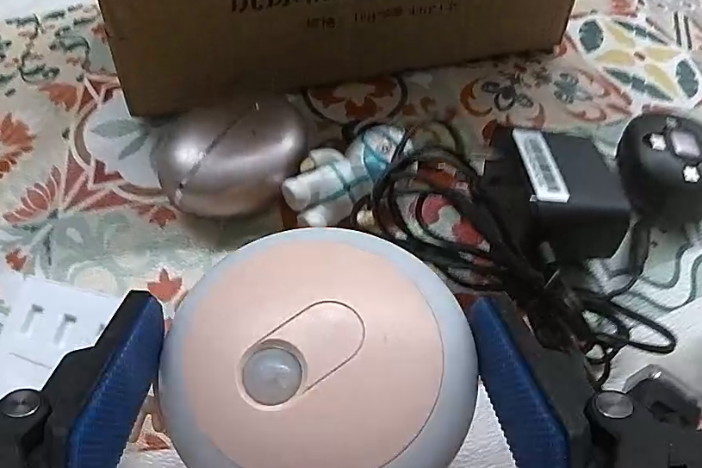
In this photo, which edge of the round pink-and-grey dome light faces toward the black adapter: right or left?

Right.

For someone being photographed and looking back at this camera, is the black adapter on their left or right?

Left.

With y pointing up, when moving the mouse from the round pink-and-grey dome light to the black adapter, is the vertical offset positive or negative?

Positive.

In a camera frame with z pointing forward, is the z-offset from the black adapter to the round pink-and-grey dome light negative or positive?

Negative.

